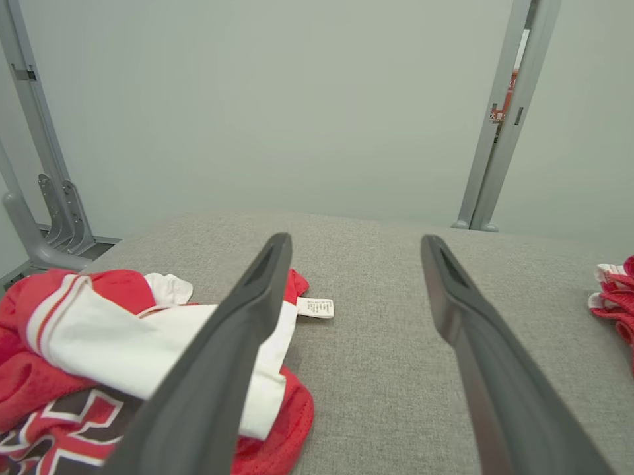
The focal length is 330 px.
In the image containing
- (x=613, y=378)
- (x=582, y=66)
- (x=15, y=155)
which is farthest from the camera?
(x=15, y=155)

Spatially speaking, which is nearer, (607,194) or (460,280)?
(460,280)

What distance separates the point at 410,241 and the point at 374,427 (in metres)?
0.24

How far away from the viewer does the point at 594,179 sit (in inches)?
24.78

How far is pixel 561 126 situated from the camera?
593 millimetres

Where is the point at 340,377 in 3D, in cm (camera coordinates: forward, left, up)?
(23.3, -1.7, -10.0)

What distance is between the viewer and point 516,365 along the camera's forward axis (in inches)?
2.41

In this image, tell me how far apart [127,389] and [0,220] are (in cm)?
86.6

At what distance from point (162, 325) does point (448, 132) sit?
0.64 meters

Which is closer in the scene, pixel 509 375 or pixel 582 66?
pixel 509 375

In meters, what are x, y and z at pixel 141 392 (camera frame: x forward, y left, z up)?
(0.161, 0.083, -0.074)

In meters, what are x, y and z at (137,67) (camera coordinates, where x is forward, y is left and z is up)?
(0.690, 0.376, 0.359)

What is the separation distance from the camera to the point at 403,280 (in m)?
0.32

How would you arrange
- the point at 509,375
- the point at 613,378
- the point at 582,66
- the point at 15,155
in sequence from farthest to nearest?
the point at 15,155 > the point at 582,66 > the point at 613,378 > the point at 509,375

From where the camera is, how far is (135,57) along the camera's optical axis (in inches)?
26.75

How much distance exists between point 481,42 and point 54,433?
0.73 meters

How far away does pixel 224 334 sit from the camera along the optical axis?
2.85 inches

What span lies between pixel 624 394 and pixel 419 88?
1.878 ft

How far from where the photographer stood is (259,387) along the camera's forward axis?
17.6cm

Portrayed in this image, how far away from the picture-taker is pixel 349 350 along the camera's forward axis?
0.822ft

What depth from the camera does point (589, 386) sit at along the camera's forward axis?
0.22 m

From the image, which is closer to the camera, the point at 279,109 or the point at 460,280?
the point at 460,280

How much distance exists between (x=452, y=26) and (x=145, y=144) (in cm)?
70.5
